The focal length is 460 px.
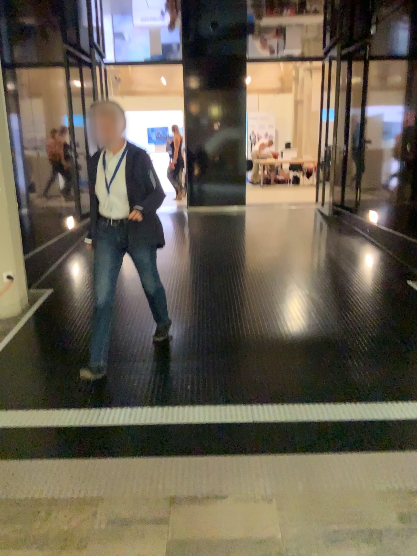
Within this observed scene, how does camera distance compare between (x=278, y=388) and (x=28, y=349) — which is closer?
(x=278, y=388)

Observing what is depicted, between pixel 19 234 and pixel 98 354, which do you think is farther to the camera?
pixel 19 234

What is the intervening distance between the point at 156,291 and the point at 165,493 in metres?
1.52

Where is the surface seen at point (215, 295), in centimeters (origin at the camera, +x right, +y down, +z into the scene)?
(5, 18, 436)

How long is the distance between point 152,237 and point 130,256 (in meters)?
0.28

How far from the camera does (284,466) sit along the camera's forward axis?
7.29 ft

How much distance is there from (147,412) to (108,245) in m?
1.12

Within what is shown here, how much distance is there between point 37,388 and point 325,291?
2656 mm

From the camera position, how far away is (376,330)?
11.8 ft

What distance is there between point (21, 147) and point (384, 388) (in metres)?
3.87

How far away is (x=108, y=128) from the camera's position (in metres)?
2.84

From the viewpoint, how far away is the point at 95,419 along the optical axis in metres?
2.59

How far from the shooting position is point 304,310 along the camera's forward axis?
3.99 m

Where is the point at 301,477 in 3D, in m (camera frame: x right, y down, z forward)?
(0.43, 0.94, 2.15)

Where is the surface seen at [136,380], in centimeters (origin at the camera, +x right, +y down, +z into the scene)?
(-47, 68, 303)

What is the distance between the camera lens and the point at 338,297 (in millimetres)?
4188

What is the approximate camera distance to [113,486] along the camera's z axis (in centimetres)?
212

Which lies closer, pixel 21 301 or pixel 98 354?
pixel 98 354

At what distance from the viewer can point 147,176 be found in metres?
2.79

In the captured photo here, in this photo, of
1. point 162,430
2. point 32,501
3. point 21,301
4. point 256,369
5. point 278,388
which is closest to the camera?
point 32,501

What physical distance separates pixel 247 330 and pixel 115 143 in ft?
5.70

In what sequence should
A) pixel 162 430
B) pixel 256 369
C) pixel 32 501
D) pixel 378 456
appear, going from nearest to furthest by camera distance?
pixel 32 501 → pixel 378 456 → pixel 162 430 → pixel 256 369

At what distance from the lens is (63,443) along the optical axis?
243 centimetres
